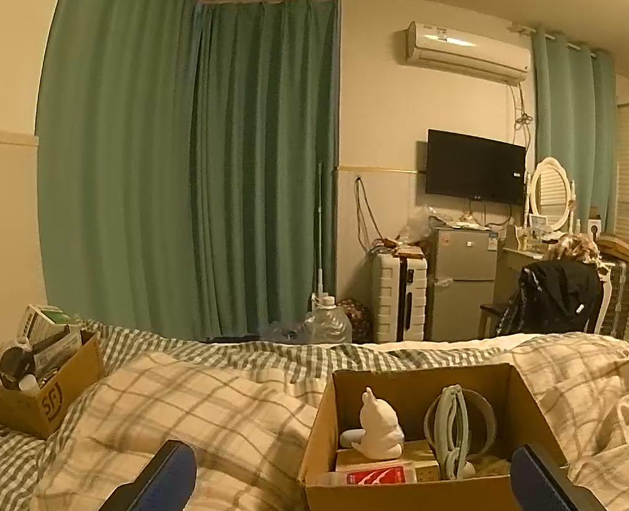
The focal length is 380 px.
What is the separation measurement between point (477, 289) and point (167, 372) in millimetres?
2014

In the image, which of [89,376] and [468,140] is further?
[468,140]

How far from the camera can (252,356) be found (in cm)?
64.5

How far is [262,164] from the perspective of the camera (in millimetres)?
2430

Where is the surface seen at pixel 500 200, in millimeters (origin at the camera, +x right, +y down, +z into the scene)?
(1244, -426, 2391)

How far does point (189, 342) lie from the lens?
729mm

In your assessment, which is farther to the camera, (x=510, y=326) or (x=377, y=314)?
(x=377, y=314)

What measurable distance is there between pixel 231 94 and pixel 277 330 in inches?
61.85

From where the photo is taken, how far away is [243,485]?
306 mm

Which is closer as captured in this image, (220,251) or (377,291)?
(377,291)

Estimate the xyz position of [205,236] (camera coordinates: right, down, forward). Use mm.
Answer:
(-705, -142, 2418)

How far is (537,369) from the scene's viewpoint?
1.554 ft

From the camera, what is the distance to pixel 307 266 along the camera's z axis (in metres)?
2.52

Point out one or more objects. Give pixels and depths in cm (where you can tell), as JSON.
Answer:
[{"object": "water jug", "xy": [327, 324]}, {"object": "dark jacket", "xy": [557, 296], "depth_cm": 134.7}, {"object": "pale blue folded hanger", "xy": [451, 429]}, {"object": "fridge", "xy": [464, 284], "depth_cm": 211.0}, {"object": "open cardboard box", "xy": [405, 507], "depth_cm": 23.0}, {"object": "red-and-white packet", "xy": [377, 477]}]

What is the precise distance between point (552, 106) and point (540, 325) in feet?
6.29

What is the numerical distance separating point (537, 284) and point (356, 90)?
168.0 centimetres

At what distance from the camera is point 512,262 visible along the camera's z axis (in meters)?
2.19

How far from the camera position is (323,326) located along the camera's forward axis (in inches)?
73.41
